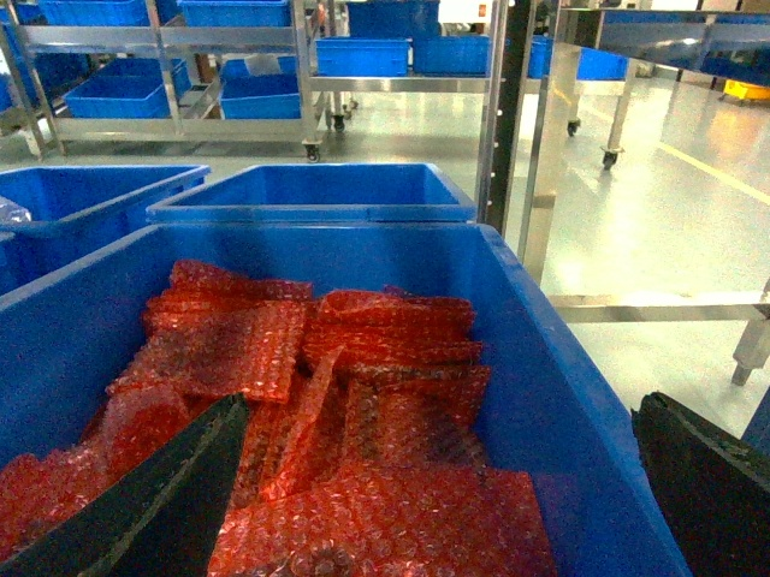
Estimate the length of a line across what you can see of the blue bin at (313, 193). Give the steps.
True size: about 34.6 cm
Endpoints: (180, 194), (461, 192)
Apparent size = sqrt((461 - 180)^2 + (194 - 192)^2) = 281 px
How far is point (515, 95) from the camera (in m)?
0.696
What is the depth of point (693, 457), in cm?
8.3
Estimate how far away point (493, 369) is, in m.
0.371
